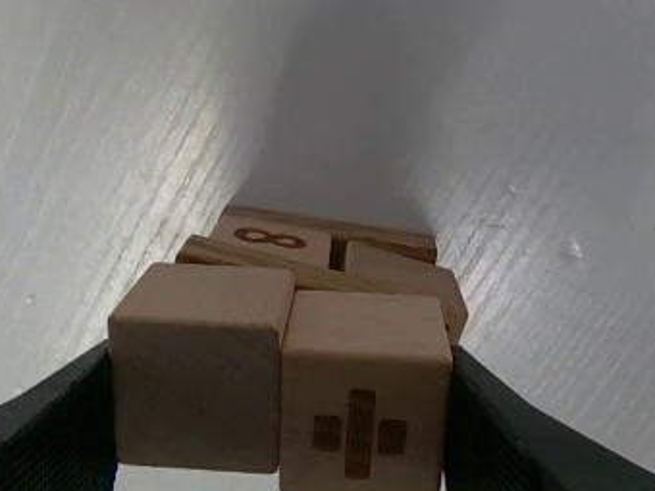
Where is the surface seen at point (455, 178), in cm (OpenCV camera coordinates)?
(3.5, -1.8, 21.0)

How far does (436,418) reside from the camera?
0.129m

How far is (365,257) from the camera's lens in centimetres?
19.2

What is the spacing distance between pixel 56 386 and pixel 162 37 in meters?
0.115

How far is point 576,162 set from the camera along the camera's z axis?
208 mm

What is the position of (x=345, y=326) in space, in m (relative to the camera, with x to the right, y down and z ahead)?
(0.003, 0.015, 0.137)

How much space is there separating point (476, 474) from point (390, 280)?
0.073 m

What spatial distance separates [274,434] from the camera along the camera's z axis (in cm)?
13.3

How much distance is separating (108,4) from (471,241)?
0.386ft

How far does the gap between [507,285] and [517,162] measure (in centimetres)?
3.6

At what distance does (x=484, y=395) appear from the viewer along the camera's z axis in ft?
0.375

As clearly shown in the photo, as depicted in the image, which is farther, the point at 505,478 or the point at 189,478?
the point at 189,478

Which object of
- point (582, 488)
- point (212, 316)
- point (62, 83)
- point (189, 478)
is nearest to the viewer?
point (582, 488)

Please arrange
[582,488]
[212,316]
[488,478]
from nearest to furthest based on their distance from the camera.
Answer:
[582,488]
[488,478]
[212,316]

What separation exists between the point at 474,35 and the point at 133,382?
12.6cm

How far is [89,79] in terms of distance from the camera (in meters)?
0.205

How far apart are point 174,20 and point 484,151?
0.090 m

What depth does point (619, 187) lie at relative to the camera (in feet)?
0.687

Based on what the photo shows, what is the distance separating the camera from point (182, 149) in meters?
0.210

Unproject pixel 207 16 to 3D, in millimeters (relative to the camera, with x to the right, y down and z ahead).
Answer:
(-32, -60, 198)

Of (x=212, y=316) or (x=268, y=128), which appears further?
(x=268, y=128)

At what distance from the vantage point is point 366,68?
0.661 feet
